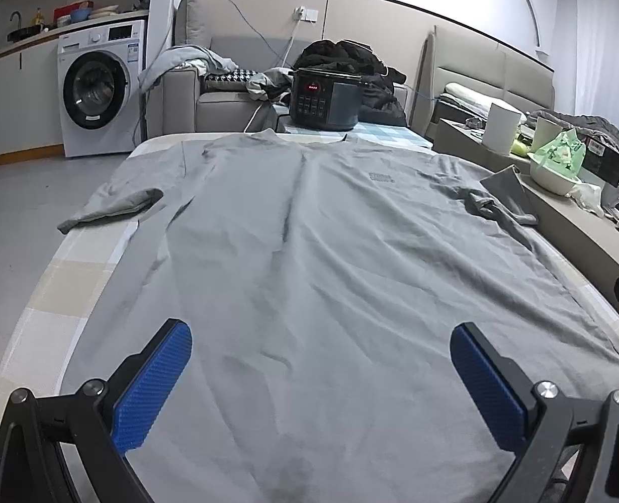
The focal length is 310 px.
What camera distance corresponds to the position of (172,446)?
169mm

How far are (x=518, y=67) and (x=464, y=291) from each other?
4213 millimetres

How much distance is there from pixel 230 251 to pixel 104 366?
7.93 inches

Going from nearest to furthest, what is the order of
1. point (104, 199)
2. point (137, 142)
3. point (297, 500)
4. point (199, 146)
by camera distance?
point (297, 500) < point (104, 199) < point (199, 146) < point (137, 142)

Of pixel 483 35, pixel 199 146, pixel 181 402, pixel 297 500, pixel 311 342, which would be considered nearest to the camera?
pixel 297 500

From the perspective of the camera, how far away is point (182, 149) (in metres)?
0.588

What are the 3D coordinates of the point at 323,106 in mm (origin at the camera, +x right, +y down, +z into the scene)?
(50, -542, 1077)

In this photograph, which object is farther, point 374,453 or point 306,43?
point 306,43

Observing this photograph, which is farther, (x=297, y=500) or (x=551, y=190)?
(x=551, y=190)

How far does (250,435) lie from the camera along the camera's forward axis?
0.190 metres

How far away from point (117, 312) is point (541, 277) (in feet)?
1.753

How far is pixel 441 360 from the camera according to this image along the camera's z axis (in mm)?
260

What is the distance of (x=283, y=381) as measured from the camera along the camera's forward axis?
23.1 cm

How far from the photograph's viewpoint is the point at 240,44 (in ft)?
6.707

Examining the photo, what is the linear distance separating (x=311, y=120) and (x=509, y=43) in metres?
3.604

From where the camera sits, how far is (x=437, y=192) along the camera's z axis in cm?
56.8

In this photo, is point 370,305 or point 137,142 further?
point 137,142

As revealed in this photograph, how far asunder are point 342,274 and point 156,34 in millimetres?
2086

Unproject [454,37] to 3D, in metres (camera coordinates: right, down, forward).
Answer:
(1.583, -2.331, 2.526)

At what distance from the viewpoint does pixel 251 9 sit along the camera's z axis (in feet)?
6.643

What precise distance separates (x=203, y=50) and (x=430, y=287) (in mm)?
1883

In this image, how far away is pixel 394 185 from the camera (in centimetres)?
56.5

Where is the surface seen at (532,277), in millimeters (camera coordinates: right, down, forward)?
(325, 44, 367)
